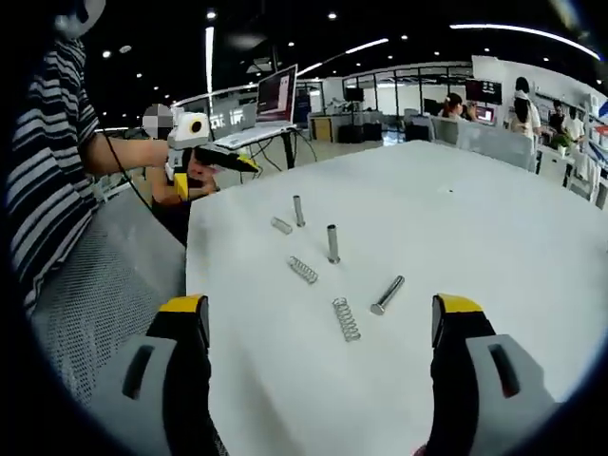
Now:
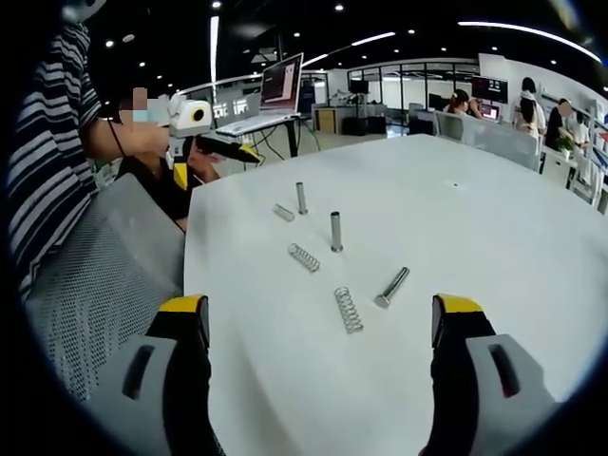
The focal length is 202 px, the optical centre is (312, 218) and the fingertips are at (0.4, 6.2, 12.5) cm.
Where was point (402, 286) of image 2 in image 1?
[397, 294]
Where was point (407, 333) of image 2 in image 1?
[402, 340]
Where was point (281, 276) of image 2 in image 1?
[280, 288]
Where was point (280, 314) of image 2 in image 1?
[280, 325]
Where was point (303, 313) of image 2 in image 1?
[302, 322]
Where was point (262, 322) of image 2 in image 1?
[263, 332]
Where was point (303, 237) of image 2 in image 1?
[301, 249]
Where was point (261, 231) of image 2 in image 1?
[260, 244]
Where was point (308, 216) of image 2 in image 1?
[305, 228]
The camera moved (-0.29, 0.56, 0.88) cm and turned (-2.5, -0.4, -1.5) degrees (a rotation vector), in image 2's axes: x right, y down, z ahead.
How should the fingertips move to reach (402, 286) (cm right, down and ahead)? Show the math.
Match in image 1: (397, 294)
Lens distortion: too large to triangulate
Estimated depth ≈ 20.7 cm
Right of the camera ≈ 10.4 cm
Down from the camera ≈ 7.9 cm
From the fingertips = (right, down, depth) - fingertips = (10.4, 7.9, 20.7) - (0.4, 6.2, 12.5) = (10.0, 1.7, 8.2) cm
Would the fingertips close on that exact spot? no
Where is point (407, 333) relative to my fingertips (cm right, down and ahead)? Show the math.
Match in image 1: (402, 340)
Lens distortion: too large to triangulate
Estimated depth ≈ 15.5 cm
Right of the camera ≈ 9.1 cm
Down from the camera ≈ 11.1 cm
From the fingertips = (right, down, depth) - fingertips = (9.1, 11.1, 15.5) - (0.4, 6.2, 12.5) = (8.7, 4.9, 3.0) cm
Would the fingertips close on that exact spot? no
